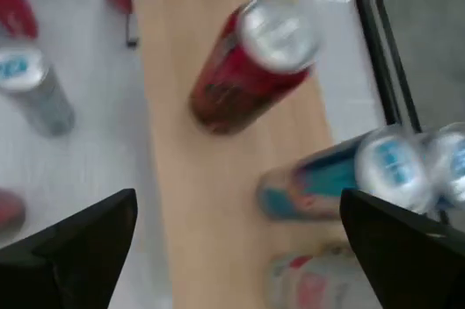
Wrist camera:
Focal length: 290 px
For the red can at (x=250, y=65) to have a smaller x coordinate than the blue cans at (x=373, y=171), which way must the x-axis increase across the image: right or left?
right
After mirroring the image left-to-right, would the blue cans at (x=373, y=171) sit to the left or right of the red can at (x=250, y=65)?
left
